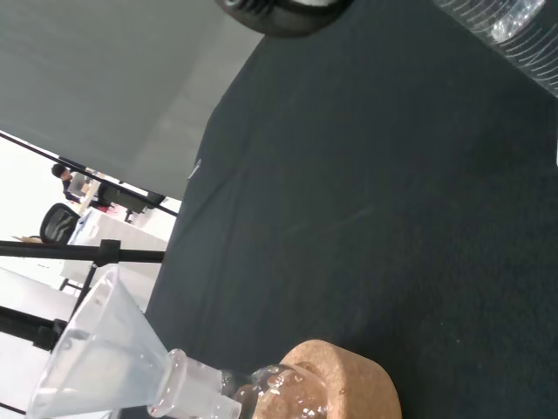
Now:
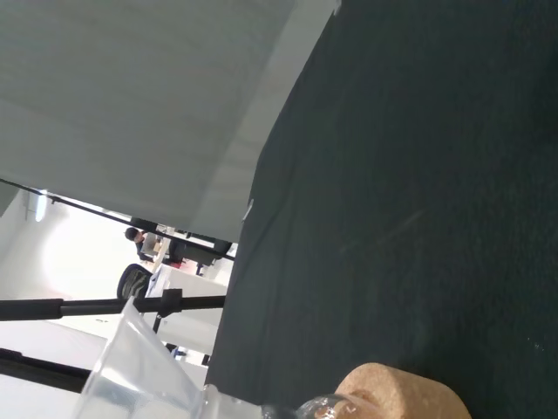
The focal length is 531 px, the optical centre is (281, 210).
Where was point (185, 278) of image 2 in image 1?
[115, 225]
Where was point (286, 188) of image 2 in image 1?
[238, 157]
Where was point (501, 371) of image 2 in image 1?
[426, 357]
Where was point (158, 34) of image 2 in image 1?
out of view
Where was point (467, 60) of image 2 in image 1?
[429, 75]
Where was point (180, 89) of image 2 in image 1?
[130, 31]
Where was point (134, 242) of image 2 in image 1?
[61, 179]
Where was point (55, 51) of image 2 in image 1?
out of view
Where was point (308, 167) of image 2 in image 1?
[263, 140]
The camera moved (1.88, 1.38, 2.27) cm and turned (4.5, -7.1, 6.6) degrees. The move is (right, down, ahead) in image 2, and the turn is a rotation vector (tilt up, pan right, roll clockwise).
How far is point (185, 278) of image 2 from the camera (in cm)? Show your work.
In image 1: (115, 225)
Lens distortion: small
Without the rotation = (115, 225) rotated by (-4.5, 7.1, -6.6) degrees = (189, 281)
Disparity in x = 189 - 185 = 4 px, too small to triangulate
Depth: about 262.2 cm
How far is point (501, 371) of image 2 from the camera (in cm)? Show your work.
In image 1: (426, 357)
Lens distortion: small
Without the rotation = (426, 357) rotated by (-4.5, 7.1, -6.6) degrees = (524, 388)
Disparity in x = 524 - 501 = 23 px
Pixels from centre = 524 - 281 = 243 px
Depth = (focal length * move right - pixels from centre * move ahead) / disparity = (531 * 1.88 - 243 * 2.27) / 23 = (998.28 - 551.61) / 23 = 446.67 / 23 = 19.4 cm
